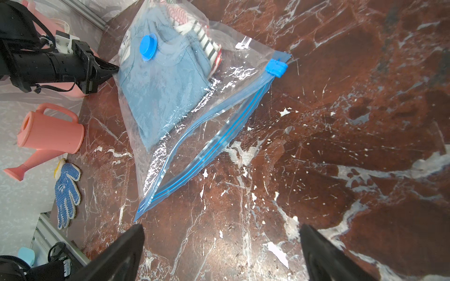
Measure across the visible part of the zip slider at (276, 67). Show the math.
Real span ≈ 2.5 cm
Opposite edges: (268, 63), (284, 72)
Apparent span = √((284 - 268)² + (72 - 63)²) = 18 px
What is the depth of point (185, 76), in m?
0.27
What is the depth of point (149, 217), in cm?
29.2
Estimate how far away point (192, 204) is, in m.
0.25
